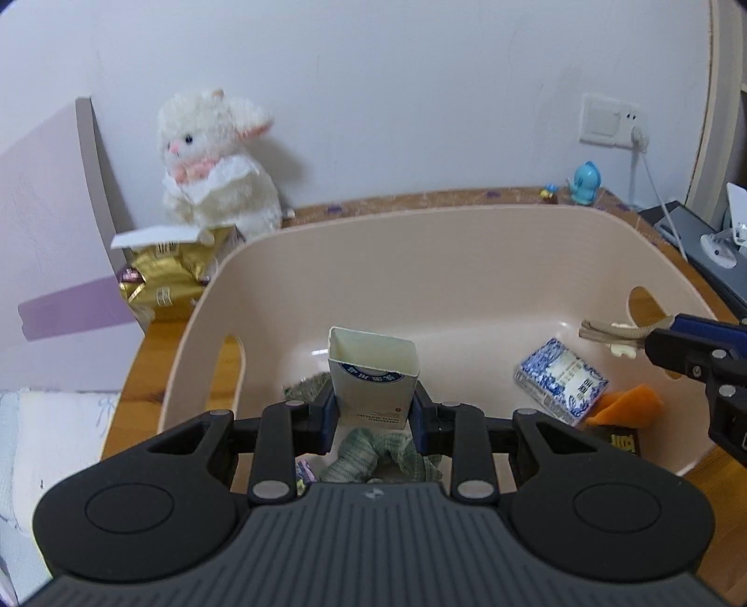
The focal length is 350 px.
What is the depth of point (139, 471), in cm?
5.6
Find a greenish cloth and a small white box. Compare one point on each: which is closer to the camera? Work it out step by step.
Greenish cloth: pixel (364, 449), depth: about 20.6 cm
Small white box: pixel (374, 370), depth: about 11.5 cm
Comparison: 11.5 < 20.6
Answer: small white box
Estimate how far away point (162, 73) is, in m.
0.35
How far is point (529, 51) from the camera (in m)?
0.39
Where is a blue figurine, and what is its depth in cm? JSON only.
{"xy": [587, 179], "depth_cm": 45.4}
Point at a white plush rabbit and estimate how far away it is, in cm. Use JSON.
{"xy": [214, 184], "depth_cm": 35.1}
